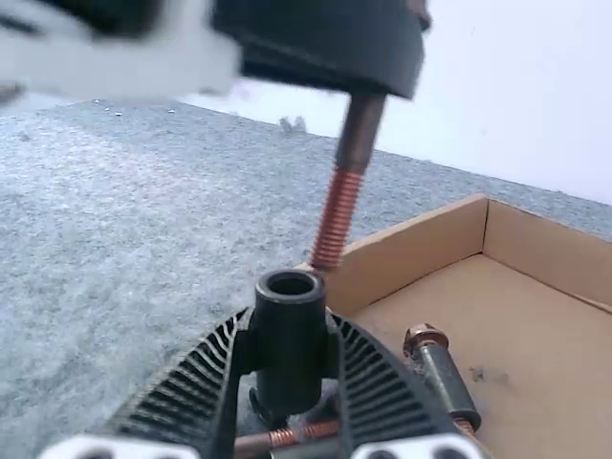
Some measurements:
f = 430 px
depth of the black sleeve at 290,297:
0.109 m
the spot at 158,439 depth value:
0.076 m
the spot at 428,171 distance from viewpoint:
0.468 m
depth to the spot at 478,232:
0.304 m
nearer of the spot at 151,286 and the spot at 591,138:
the spot at 151,286
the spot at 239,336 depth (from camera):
0.113 m
